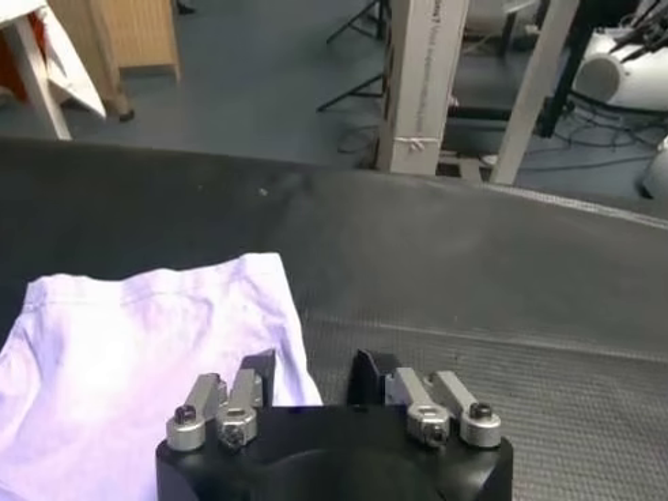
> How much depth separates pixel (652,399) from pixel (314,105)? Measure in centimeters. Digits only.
199.2
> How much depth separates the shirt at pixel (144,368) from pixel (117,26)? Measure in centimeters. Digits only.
188.5
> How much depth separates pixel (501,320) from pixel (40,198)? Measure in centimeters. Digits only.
6.0
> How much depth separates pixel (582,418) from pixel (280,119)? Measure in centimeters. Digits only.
188.6
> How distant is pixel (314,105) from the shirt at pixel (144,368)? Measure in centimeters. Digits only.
214.5
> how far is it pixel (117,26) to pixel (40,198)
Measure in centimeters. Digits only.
223.7
